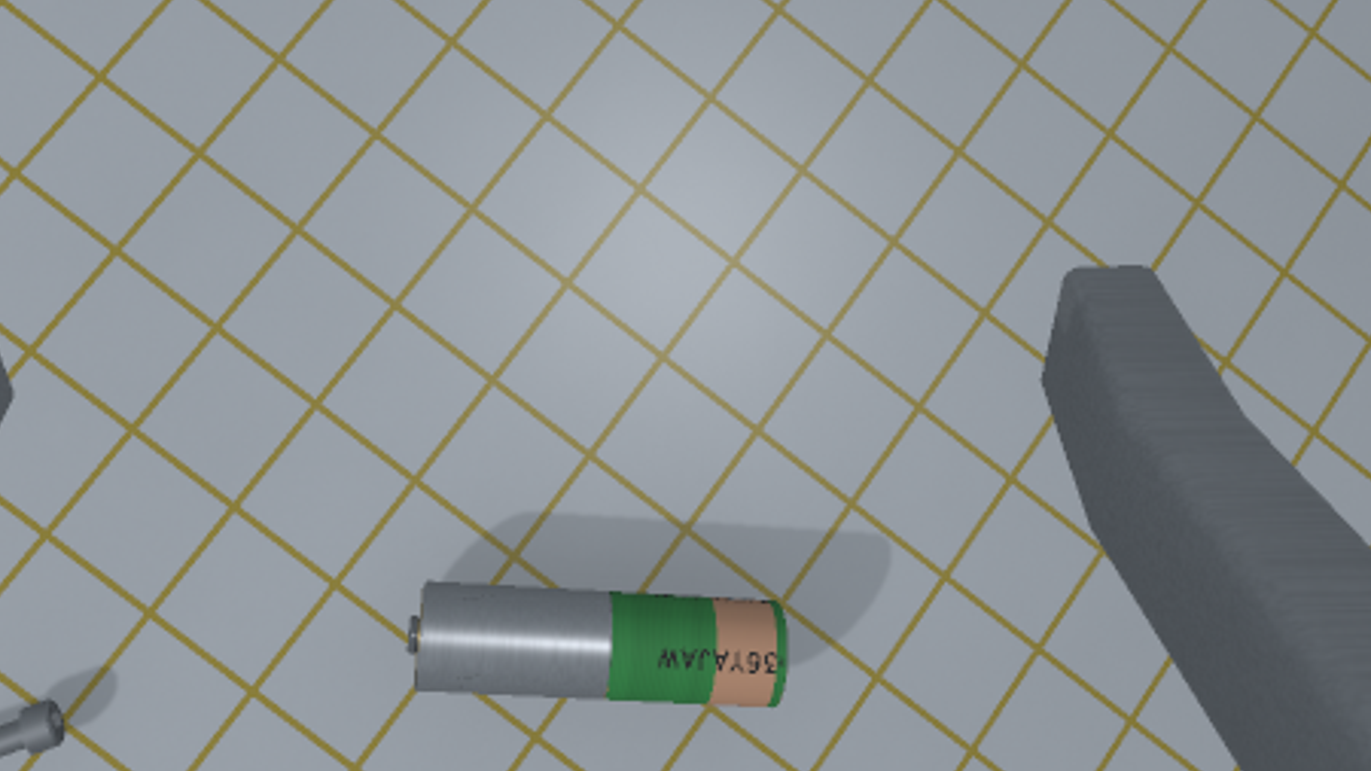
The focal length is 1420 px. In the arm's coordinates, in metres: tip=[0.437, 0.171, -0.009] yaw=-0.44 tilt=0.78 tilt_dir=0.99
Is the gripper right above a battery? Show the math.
Battery: pixel (598, 644)
Spot straight below the gripper: (490, 351)
Offset right in the picture ≈ 0.014 m
Offset up in the picture ≈ -0.040 m
Picture right, in the arm's axes = (cos(yaw), sin(yaw)) = (cos(-0.44), sin(-0.44)) = (0.905, -0.426)
Picture up, in the arm's axes = (-sin(yaw), cos(yaw)) = (0.426, 0.905)
Move = offset right × picture right + offset up × picture up = 0.014 × (0.905, -0.426) + (-0.040) × (0.426, 0.905) = (-0.004, -0.042) m
Target = tip + move = (0.437, 0.171) + (-0.004, -0.042) = (0.433, 0.129) m
Length of the move = √((-0.004)² + (-0.042)²) = 0.042 m
Lined up (within 0.02 m)? 0.042 ≥ 0.02, so no
